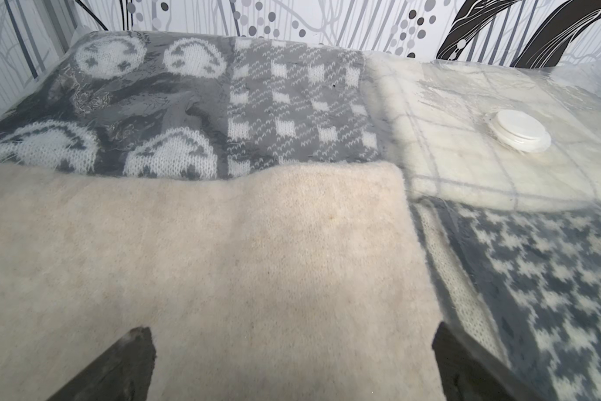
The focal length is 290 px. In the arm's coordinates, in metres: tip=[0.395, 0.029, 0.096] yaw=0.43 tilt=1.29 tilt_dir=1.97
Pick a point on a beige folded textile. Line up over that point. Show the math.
Beige folded textile: pixel (182, 253)
Spot straight below the gripper: (279, 375)
Offset right in the picture ≈ -0.053 m
Offset up in the picture ≈ 0.051 m
Picture right, in the arm's axes = (cos(yaw), sin(yaw)) = (cos(0.43), sin(0.43)) = (0.909, 0.417)
Picture up, in the arm's axes = (-sin(yaw), cos(yaw)) = (-0.417, 0.909)
Move = offset right × picture right + offset up × picture up = -0.053 × (0.909, 0.417) + 0.051 × (-0.417, 0.909) = (-0.069, 0.024) m
Target = tip + move = (0.395, 0.029) + (-0.069, 0.024) = (0.326, 0.053) m
Length of the move = √((-0.069)² + 0.024²) = 0.073 m
Lined up already (within 0.02 m)? 0.073 ≥ 0.02, so no
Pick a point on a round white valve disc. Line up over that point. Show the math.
Round white valve disc: pixel (520, 129)
Spot straight below the gripper: (279, 375)
Offset right in the picture ≈ 0.200 m
Offset up in the picture ≈ 0.170 m
Picture right, in the arm's axes = (cos(yaw), sin(yaw)) = (cos(0.43), sin(0.43)) = (0.909, 0.417)
Picture up, in the arm's axes = (-sin(yaw), cos(yaw)) = (-0.417, 0.909)
Move = offset right × picture right + offset up × picture up = 0.200 × (0.909, 0.417) + 0.170 × (-0.417, 0.909) = (0.111, 0.238) m
Target = tip + move = (0.395, 0.029) + (0.111, 0.238) = (0.506, 0.267) m
Length of the move = √(0.111² + 0.238²) = 0.263 m
Lined up already (within 0.02 m)? 0.263 ≥ 0.02, so no
